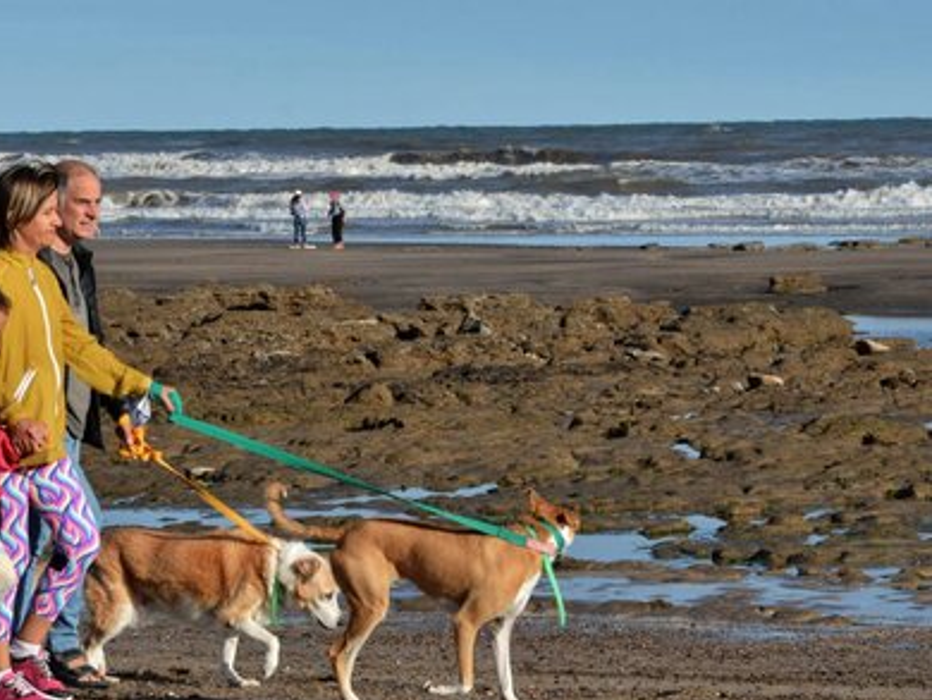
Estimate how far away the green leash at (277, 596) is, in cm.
1454.9
